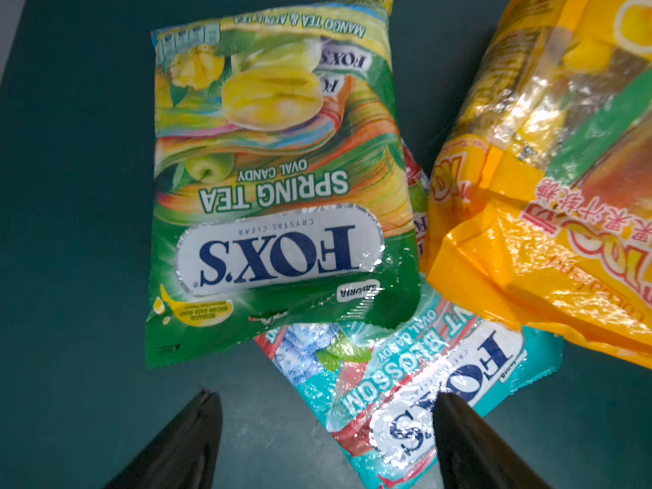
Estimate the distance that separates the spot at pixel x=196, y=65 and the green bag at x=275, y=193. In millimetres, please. ~74 mm
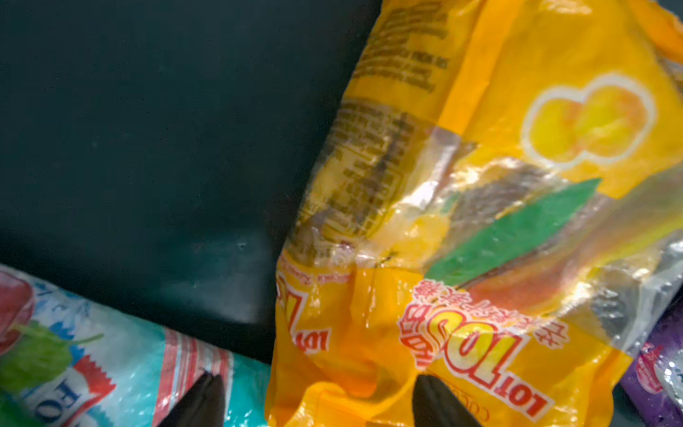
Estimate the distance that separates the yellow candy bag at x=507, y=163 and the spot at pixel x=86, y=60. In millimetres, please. ~126 mm
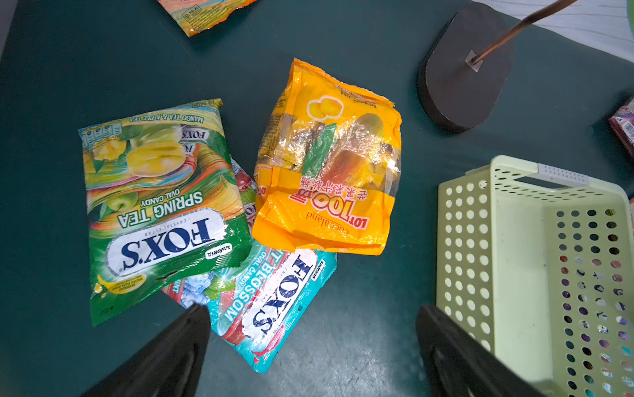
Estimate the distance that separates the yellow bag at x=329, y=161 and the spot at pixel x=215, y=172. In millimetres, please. ~108 mm
